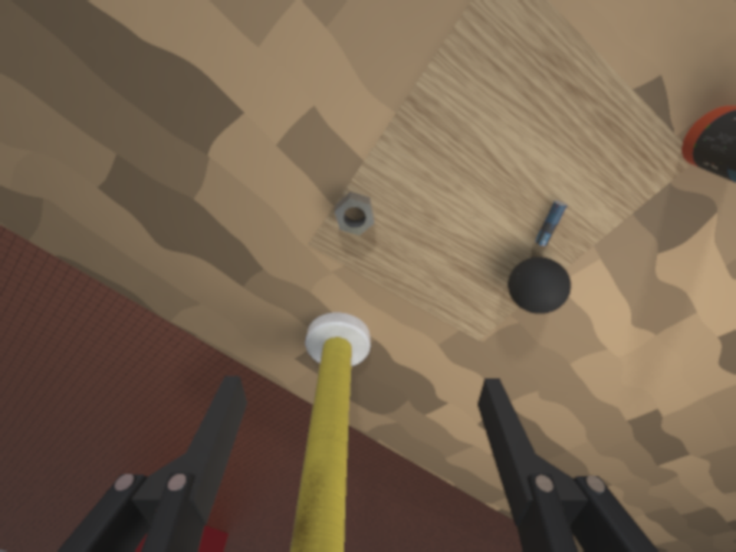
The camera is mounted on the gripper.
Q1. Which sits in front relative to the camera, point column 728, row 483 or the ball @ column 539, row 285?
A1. the ball @ column 539, row 285

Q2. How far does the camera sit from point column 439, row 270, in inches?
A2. 17.4 in

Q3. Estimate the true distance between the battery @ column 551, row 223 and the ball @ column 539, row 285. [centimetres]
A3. 7.0 cm

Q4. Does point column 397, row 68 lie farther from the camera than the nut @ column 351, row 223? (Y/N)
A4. N

